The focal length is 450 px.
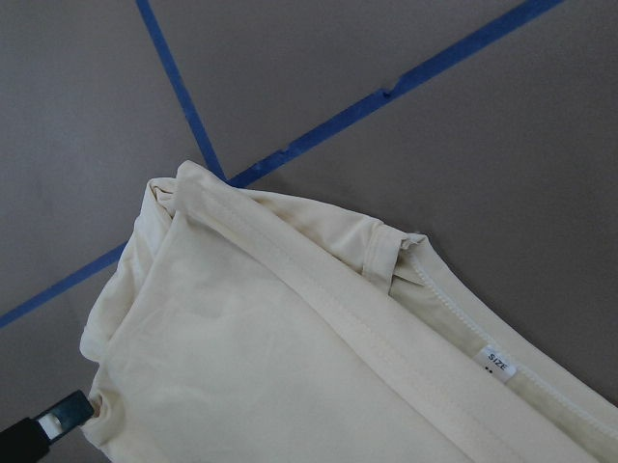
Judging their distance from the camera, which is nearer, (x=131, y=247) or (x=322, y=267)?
(x=322, y=267)

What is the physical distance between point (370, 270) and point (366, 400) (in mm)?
80

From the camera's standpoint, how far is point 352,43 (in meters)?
0.263

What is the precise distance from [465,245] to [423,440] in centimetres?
11.5

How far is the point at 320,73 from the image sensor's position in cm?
27.3

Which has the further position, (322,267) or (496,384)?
(322,267)

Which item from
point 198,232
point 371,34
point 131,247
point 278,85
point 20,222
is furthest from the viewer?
point 20,222

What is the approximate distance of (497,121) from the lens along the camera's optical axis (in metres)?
0.233

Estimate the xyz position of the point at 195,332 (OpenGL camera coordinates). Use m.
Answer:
(-0.081, -0.072, -0.315)

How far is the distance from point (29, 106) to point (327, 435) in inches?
14.33

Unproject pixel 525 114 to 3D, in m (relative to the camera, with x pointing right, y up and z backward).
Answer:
(0.110, 0.059, -0.228)

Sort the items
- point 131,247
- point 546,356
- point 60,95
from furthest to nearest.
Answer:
point 60,95
point 131,247
point 546,356

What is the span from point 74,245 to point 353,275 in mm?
251

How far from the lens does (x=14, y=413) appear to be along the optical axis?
16.91 inches

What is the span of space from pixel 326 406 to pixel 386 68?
0.681ft

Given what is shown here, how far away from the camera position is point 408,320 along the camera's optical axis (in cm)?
25.2

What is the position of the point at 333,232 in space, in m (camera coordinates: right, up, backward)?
(0.014, -0.002, -0.269)

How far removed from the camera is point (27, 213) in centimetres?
39.9

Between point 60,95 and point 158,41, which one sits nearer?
point 158,41

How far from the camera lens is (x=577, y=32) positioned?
21.5 cm

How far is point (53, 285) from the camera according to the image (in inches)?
15.38

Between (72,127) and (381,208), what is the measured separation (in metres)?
0.269

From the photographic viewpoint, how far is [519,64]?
22.7 centimetres
